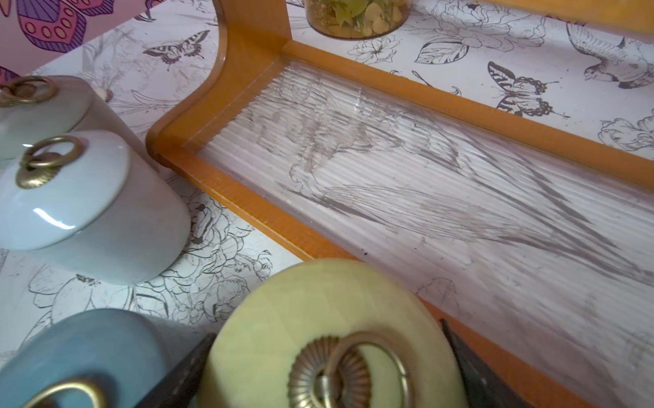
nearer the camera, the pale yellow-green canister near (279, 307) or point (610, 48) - the pale yellow-green canister near (279, 307)
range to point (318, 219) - 206 mm
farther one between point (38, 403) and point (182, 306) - point (182, 306)
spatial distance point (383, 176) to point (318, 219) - 67 mm
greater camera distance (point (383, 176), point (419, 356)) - point (383, 176)
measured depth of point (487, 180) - 212 mm
